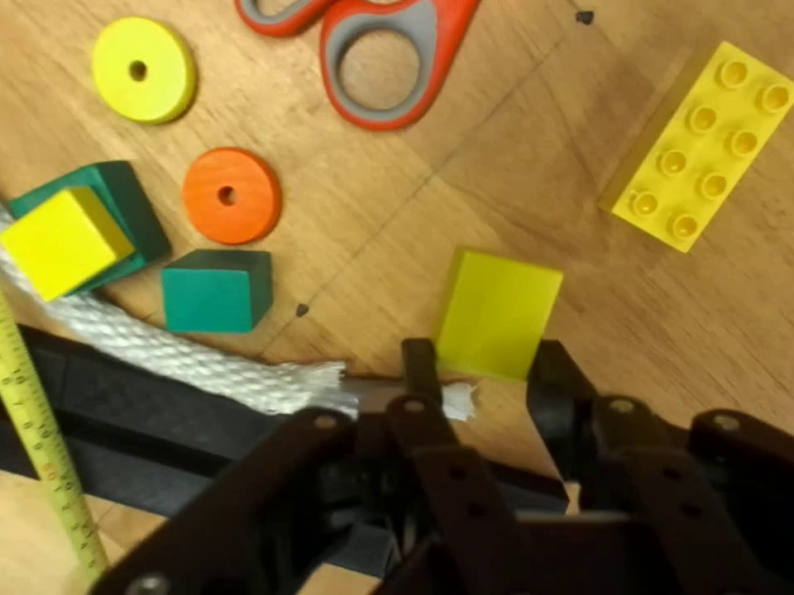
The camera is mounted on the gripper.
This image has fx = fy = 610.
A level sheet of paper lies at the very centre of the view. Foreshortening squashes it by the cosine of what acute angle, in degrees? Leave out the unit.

16

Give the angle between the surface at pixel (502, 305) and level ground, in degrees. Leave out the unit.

4

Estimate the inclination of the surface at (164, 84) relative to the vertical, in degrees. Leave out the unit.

90

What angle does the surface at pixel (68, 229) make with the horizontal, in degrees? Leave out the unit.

1

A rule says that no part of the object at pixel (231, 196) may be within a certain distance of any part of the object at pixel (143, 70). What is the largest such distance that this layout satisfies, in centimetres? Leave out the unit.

1.7

